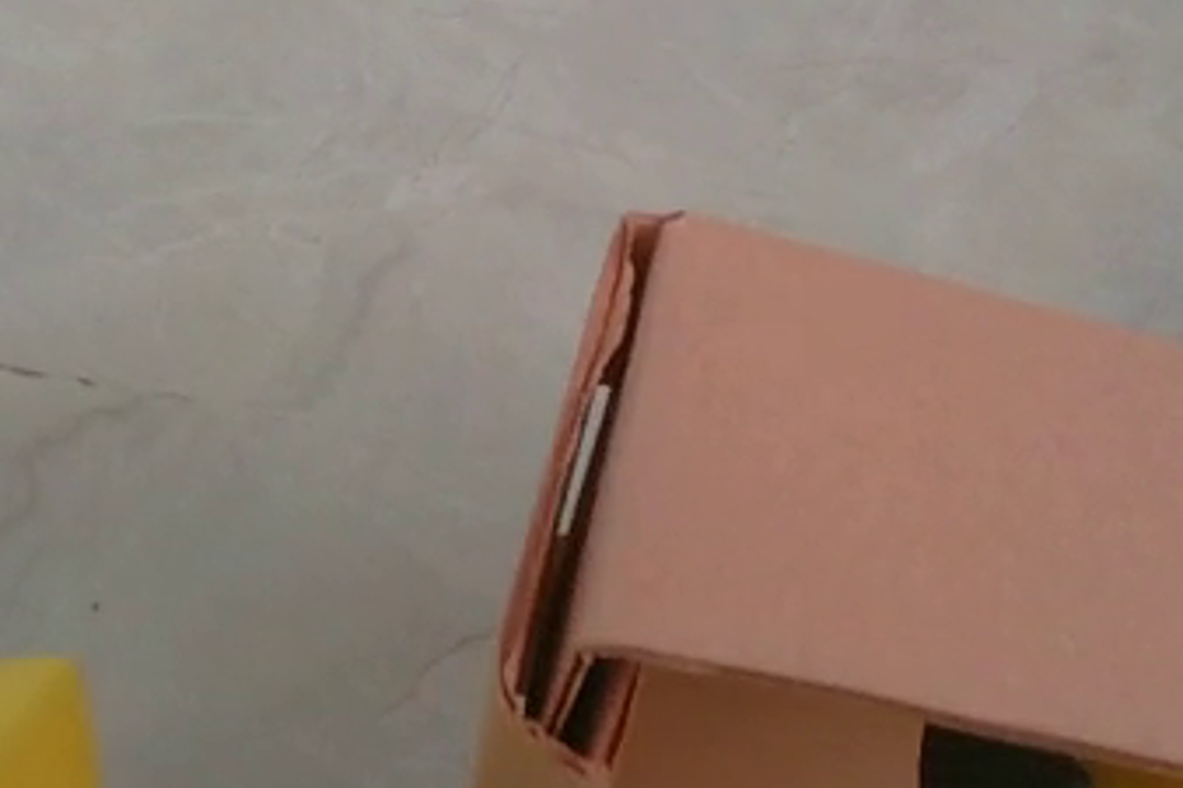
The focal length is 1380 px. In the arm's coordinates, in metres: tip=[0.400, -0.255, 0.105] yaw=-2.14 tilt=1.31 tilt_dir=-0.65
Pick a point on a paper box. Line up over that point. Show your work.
Paper box: at (894, 544)
Going straight down, the gripper lands at: (517, 735)
Error right in the picture ≈ 0.008 m
Error up in the picture ≈ -0.008 m, after correcting for the viewing angle (in raw pixels, the point is above the landing spot)
Picture right, in the arm's axes = (cos(yaw), sin(yaw)) = (cos(-2.14), sin(-2.14)) = (-0.539, -0.842)
Picture up, in the arm's axes = (-sin(yaw), cos(yaw)) = (0.842, -0.539)
Move = error right * picture right + error up * picture up = 0.008 * (-0.539, -0.842) + (-0.008) * (0.842, -0.539) = (-0.011, -0.002) m
Target = tip + move = (0.400, -0.255) + (-0.011, -0.002) = (0.389, -0.257) m
Length of the move = sqrt((-0.011)^2 + (-0.002)^2) = 0.011 m
Lined up already (within 0.02 m)? 0.011 < 0.02, so yes
